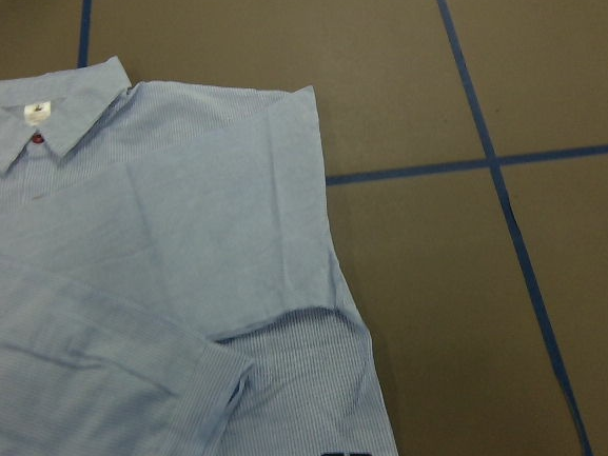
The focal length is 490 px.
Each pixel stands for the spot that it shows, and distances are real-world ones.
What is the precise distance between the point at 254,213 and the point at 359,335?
5.54 inches

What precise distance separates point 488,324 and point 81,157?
0.394 meters

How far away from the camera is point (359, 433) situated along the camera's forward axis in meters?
0.368

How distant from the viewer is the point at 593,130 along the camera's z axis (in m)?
0.477

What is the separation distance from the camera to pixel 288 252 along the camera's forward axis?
1.381 feet

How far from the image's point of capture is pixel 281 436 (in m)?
0.366

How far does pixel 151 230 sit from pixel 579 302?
36.9 centimetres

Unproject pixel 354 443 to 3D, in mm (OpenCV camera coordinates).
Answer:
(38, 161, 365)

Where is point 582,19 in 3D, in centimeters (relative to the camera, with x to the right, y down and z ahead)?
(30.9, -23.2, 53.5)

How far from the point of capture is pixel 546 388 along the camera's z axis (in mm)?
381

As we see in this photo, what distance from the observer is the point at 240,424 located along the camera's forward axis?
368 mm

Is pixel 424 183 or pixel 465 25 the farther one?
pixel 465 25

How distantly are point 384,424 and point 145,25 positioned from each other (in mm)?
465

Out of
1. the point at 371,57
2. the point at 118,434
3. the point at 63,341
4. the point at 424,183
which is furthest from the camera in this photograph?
the point at 371,57

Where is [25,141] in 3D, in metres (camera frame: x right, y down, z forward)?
(-0.266, -0.083, 0.465)

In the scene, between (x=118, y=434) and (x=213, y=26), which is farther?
(x=213, y=26)

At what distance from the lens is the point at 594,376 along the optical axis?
384 mm

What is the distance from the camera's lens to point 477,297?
410 mm

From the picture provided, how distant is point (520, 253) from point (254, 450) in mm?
274

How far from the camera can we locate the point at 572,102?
19.29 inches

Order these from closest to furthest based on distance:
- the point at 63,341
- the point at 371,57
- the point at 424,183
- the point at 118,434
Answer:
the point at 118,434, the point at 63,341, the point at 424,183, the point at 371,57

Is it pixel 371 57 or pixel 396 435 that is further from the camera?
pixel 371 57

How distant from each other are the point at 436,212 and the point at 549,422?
0.189 m
